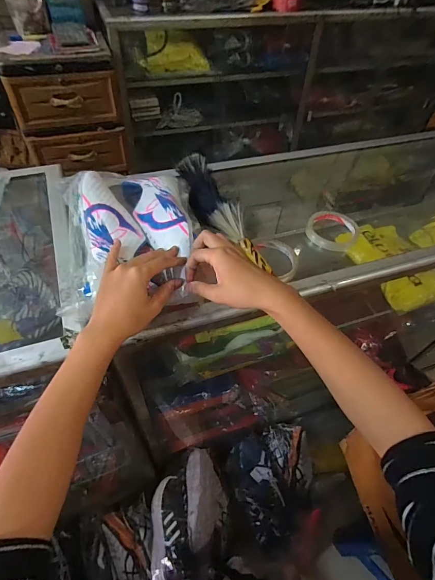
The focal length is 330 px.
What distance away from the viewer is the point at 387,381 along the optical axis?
358 millimetres

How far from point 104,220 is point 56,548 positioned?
1.005 metres

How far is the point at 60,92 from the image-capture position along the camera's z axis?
1355mm

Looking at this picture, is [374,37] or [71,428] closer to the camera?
[71,428]

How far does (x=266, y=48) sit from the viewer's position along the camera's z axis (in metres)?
1.672

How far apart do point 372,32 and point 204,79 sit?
2.924ft

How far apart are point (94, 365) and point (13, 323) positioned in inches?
9.14

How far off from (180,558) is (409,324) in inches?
36.34

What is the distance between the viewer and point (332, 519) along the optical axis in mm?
1100

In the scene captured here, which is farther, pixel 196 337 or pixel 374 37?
pixel 374 37

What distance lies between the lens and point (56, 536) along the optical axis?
3.087ft

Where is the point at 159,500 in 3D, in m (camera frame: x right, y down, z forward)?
(-0.173, 0.631, 0.964)

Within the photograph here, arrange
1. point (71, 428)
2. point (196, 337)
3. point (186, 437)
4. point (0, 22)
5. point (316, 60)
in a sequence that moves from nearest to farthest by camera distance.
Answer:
point (71, 428) < point (196, 337) < point (186, 437) < point (0, 22) < point (316, 60)

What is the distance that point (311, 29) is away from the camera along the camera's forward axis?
1662 millimetres

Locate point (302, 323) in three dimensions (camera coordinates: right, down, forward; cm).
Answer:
(9.4, 3.8, 36.7)

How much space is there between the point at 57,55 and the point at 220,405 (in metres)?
1.420

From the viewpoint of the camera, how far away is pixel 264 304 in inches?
14.92

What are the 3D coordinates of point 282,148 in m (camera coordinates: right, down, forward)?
(0.392, -0.847, 2.075)

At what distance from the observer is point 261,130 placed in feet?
6.515

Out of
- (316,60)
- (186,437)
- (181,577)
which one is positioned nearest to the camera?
(181,577)

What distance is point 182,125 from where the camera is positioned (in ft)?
5.869

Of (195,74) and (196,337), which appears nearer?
(196,337)

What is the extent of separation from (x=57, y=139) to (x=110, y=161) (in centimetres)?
22.2
